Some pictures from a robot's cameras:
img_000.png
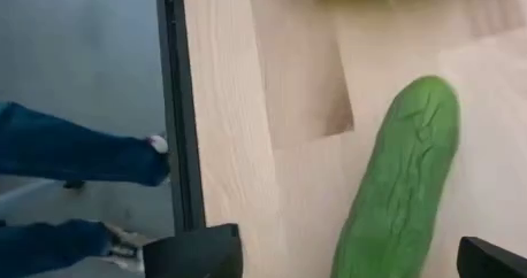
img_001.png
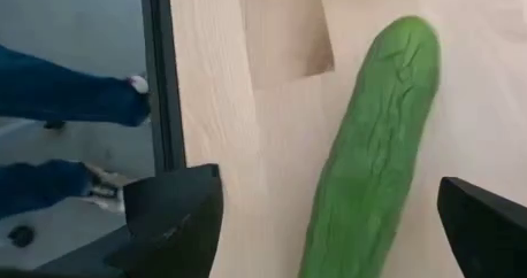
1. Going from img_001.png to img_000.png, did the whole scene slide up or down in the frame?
down
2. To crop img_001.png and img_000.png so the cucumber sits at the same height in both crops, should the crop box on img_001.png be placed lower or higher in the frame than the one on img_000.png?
higher
